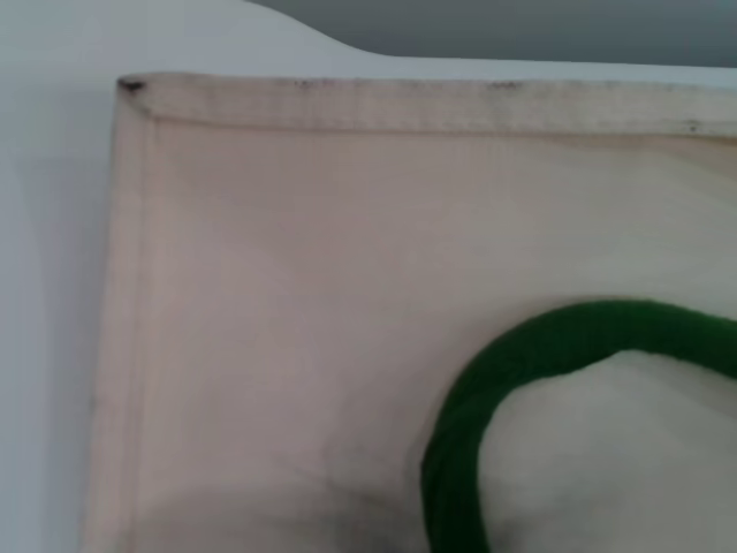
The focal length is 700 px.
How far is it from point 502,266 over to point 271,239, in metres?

I'd say 0.082 metres.

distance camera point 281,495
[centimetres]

I'd say 22.6 centimetres.

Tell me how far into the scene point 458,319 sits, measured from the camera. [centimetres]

Maybe 24.4 centimetres.

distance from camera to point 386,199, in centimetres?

That's 25.0 centimetres.

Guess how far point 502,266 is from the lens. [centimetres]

Approximately 24.9 centimetres.

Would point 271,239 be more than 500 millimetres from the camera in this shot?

nope

